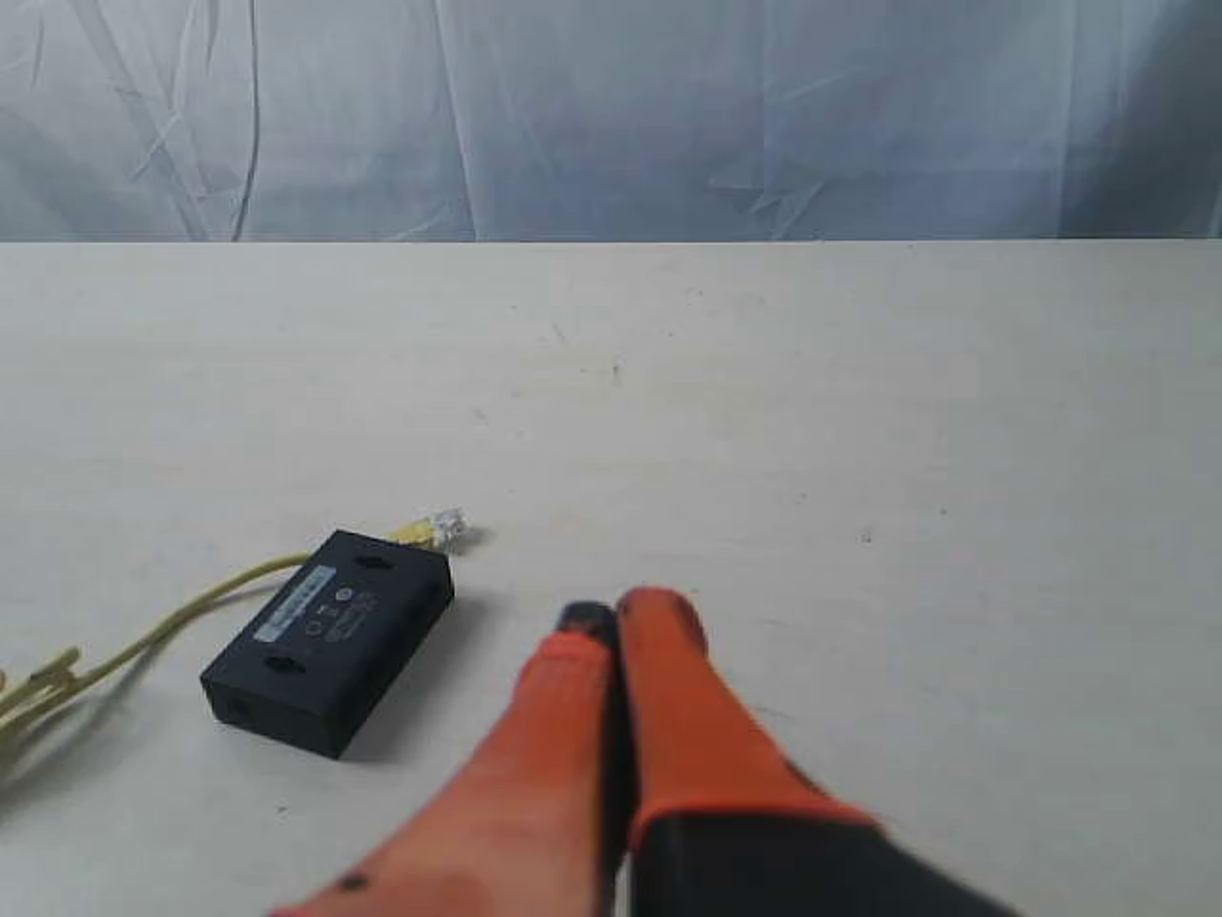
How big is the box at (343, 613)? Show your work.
Physical size ≈ 8.7 cm
Edge pixels: (258, 732), (396, 542)
Size in the image = √((396 − 258)² + (732 − 542)²) = 235 px
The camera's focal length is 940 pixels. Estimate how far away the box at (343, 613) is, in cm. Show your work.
Depth = focal length × physical size ÷ size in the image = 940 × 8.7 ÷ 235 = 34.8 cm
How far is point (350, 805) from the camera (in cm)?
31.4
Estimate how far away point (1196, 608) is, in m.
0.361
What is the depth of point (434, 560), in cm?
37.7
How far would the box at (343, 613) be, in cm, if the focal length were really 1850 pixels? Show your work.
Depth = focal length × physical size ÷ size in the image = 1850 × 8.7 ÷ 235 = 68.5 cm
